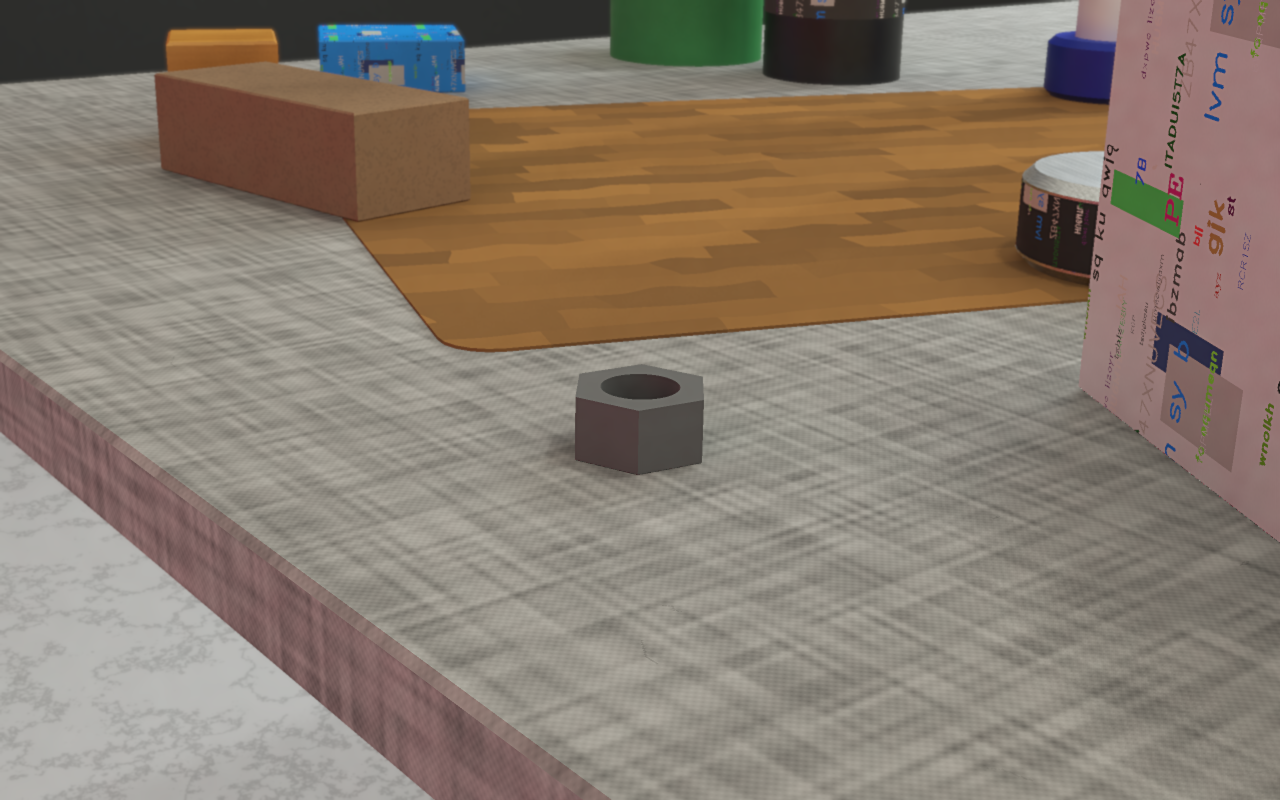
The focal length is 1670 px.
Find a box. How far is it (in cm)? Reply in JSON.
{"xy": [315, 138], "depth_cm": 66.3}
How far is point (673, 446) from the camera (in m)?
0.414
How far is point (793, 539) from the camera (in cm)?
37.7
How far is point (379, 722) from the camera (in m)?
0.336
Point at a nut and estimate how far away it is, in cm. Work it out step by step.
Location: (639, 423)
Endpoints: (575, 419), (702, 419)
Apparent span = 702 - 575 = 127 px
Actual span: about 3.2 cm
Distance from the camera = focal length * actual span / apparent span = 1670 * 3.2 / 127 = 42.1 cm
